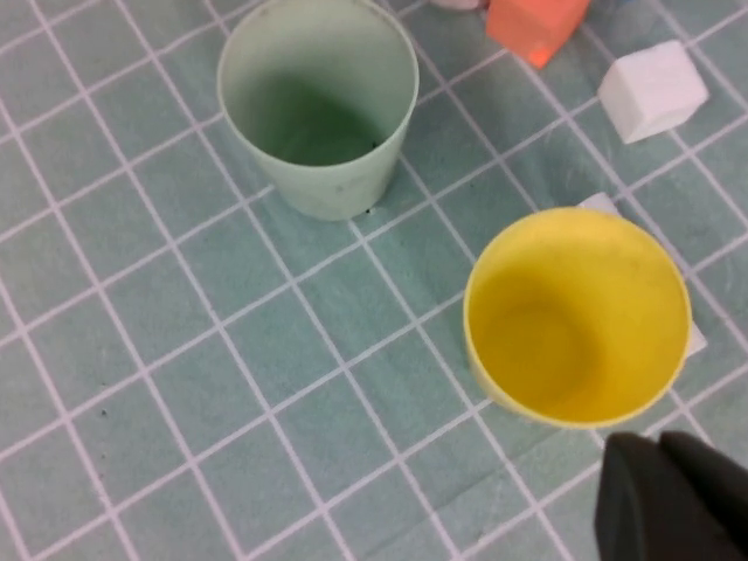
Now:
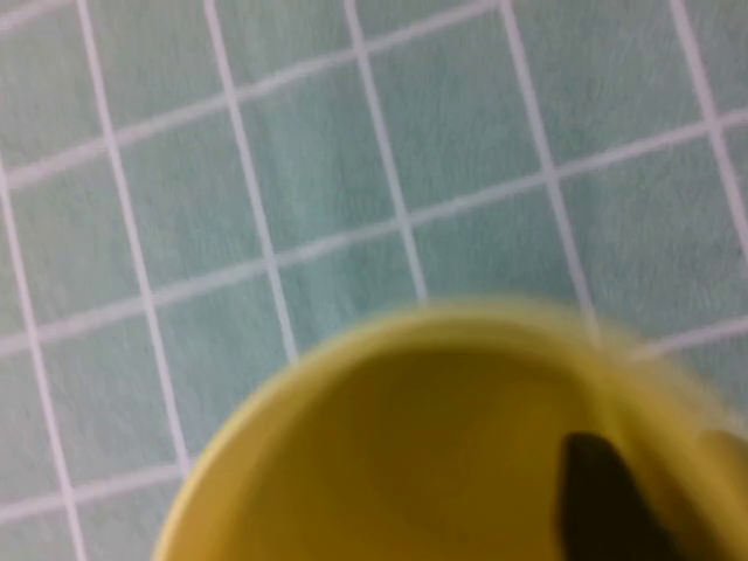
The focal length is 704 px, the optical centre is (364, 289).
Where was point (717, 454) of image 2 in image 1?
on the gripper
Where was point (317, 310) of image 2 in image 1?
[221, 155]
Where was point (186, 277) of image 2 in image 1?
[136, 157]
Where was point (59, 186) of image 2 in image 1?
[38, 127]
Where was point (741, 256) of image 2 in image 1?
[428, 73]
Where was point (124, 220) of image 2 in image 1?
[87, 136]
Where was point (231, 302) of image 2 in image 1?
[168, 164]
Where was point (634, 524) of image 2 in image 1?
on the gripper
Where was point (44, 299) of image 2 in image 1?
[42, 195]
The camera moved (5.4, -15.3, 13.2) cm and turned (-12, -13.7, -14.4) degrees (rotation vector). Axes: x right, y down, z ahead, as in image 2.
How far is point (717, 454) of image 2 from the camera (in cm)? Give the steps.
In image 1: it moves with the camera, so can't triangulate
Estimated depth: about 10.7 cm
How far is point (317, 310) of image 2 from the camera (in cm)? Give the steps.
In image 1: (221, 155)
Lens distortion: small
Without the rotation = (221, 155) rotated by (12, 13.7, 14.4) degrees = (445, -15)
Parallax in y = -15 - 310 = -325 px
Pixels from centre = -15 - 289 = -304 px
Depth = (focal length * move down - pixels from centre * move ahead) / parallax = (704 * (-15.3) - (-304) * 13.2) / (-325) = (-10771.2 - (-4012.8)) / (-325) = -6758.4 / (-325) = 20.8 cm
